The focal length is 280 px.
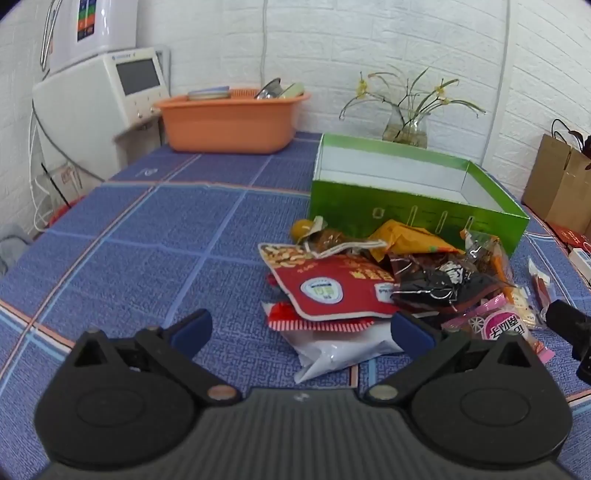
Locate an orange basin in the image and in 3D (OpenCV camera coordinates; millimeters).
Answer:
(229, 122), at (-139, -227, 459)

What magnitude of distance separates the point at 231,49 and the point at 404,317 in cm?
76.3

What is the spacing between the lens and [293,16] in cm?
51.5

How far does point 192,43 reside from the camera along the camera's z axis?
1.852ft

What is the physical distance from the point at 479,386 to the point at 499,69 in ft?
2.765

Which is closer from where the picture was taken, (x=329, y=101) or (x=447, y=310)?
(x=447, y=310)

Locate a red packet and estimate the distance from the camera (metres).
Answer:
(332, 288), 0.177 metres

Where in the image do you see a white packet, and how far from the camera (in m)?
(340, 350), 0.166 m

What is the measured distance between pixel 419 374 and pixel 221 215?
1.005ft

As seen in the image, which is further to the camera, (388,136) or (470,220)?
(388,136)

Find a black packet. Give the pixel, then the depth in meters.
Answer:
[439, 284], 0.179 meters

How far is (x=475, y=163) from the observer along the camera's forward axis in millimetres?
677

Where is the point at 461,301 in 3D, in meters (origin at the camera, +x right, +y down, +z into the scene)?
(0.113, 0.040, 0.172)

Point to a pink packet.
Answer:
(498, 325)

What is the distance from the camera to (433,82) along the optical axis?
0.570 m

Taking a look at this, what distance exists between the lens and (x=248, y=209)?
346 mm

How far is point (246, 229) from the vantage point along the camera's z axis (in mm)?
309

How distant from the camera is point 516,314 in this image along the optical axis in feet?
0.552

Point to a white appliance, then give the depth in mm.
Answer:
[99, 96], 447 mm

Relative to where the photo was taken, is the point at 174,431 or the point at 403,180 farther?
the point at 403,180

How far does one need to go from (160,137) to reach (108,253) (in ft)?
2.070

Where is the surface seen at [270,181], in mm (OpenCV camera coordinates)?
(-53, -99, 416)

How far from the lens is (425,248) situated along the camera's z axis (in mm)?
229
